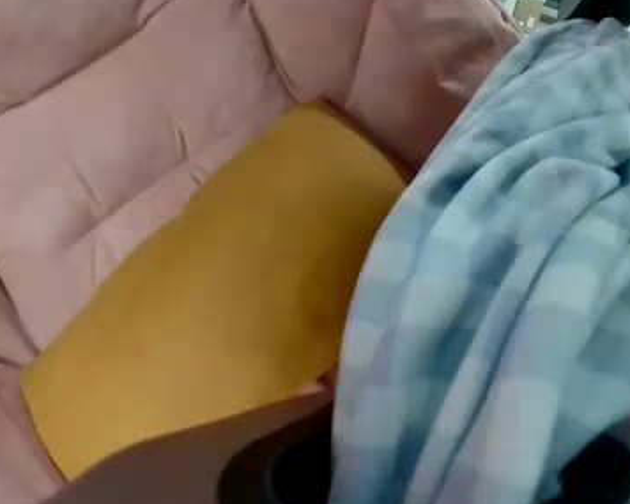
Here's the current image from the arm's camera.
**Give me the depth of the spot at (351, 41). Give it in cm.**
Approx. 20.5 centimetres

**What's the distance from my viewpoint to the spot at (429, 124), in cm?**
Approx. 18.2 centimetres

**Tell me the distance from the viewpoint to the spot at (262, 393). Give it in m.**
Approx. 0.156 metres

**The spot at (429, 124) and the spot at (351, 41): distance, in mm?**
Approx. 110 millimetres

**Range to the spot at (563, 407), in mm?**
Approx. 44 millimetres

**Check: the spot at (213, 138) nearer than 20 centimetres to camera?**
Nope

